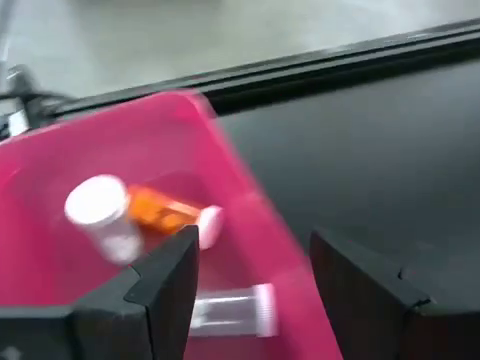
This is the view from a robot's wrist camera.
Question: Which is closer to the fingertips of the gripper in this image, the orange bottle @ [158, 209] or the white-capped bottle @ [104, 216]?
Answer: white-capped bottle

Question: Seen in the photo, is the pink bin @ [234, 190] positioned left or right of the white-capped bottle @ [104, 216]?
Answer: right

